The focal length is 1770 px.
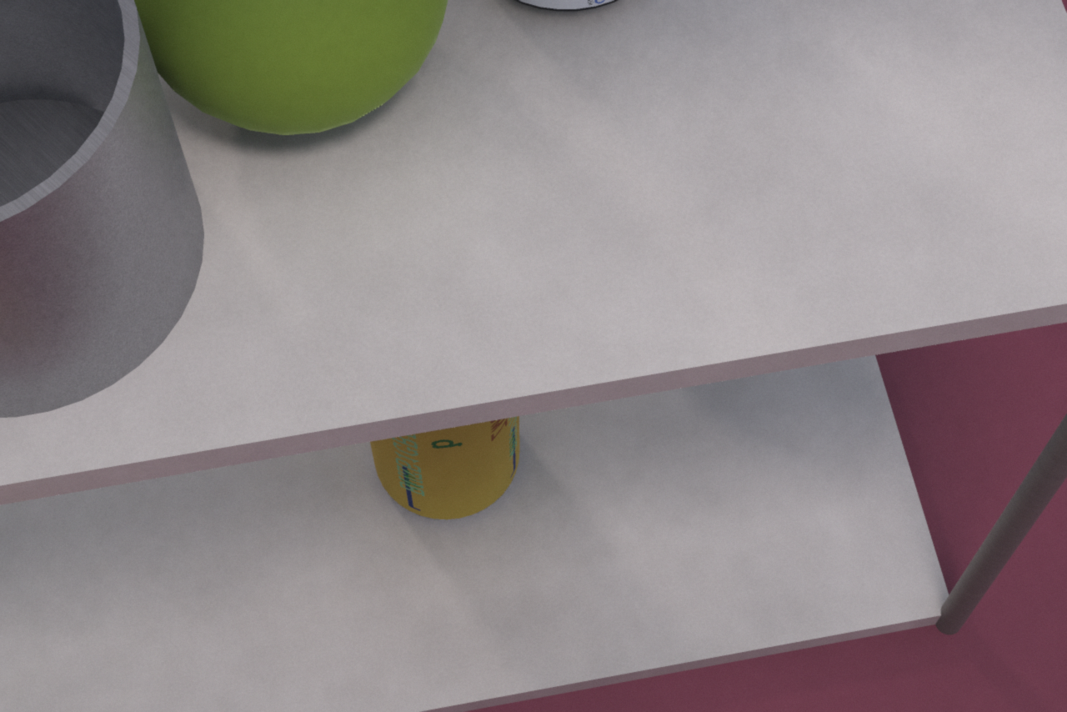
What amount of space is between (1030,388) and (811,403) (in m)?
0.087

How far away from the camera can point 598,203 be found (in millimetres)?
418

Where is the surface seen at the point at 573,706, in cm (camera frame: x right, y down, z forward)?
(1.4, 12.2, 61.8)

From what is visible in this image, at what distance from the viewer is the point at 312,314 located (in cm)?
40.5

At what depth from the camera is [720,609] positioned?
62.4 centimetres

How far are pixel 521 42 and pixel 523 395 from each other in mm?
97

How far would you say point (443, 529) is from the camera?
0.637 metres

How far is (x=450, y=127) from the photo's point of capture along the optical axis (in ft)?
1.404

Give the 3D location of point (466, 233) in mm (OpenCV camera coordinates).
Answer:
(-16, -29, 415)

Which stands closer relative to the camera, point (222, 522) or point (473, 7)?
point (473, 7)

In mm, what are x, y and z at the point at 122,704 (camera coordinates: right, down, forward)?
(-141, 120, 608)

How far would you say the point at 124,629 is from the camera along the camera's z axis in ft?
2.035

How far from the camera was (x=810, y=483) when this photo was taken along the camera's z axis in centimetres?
64.5

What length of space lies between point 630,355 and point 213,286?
0.319ft

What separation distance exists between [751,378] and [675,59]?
24.6 cm

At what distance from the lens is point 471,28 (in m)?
0.441

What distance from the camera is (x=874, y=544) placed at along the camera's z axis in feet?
2.081

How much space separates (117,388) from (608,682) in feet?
0.899

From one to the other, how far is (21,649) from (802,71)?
35.0cm

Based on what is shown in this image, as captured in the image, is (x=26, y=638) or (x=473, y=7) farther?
(x=26, y=638)
